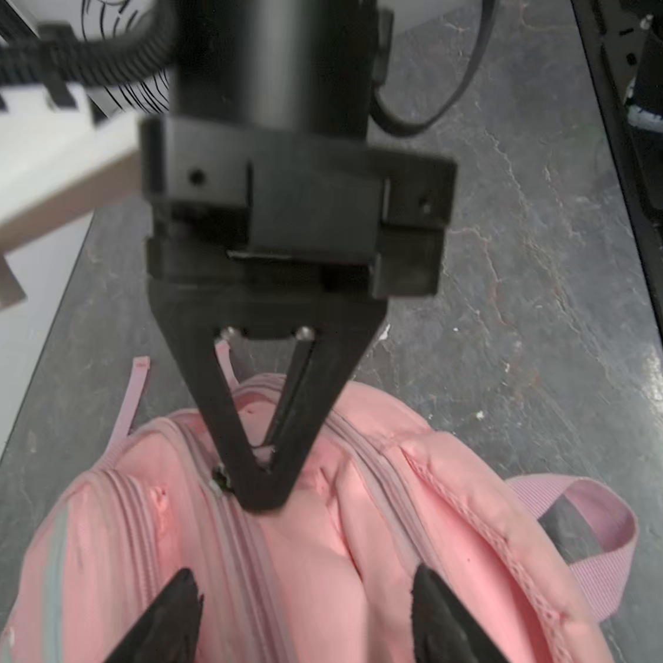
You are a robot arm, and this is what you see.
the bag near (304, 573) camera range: 14 centimetres
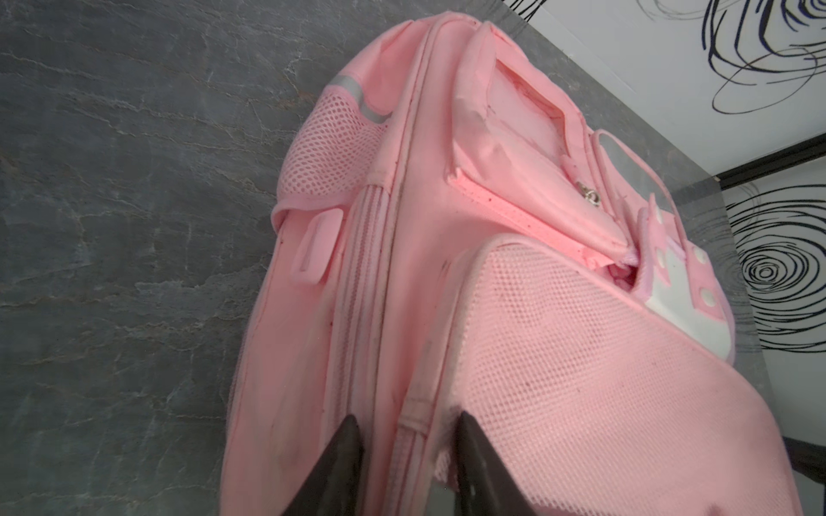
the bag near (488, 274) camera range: 10 centimetres
